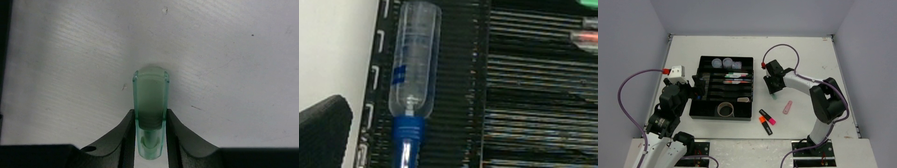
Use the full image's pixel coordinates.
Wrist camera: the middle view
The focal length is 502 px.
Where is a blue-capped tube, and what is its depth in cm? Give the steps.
Location: (411, 81)
Opposite edges: (391, 86), (434, 91)
Size in the image = √((434 - 391)² + (91 - 86)²) = 43 px
Actual size ≈ 3.1 cm
Distance from the camera = focal length · actual size / size in the image = 502 · 3.1 / 43 = 36.2 cm
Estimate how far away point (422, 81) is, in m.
0.363
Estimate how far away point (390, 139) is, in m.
0.351
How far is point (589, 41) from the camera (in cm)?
42.0
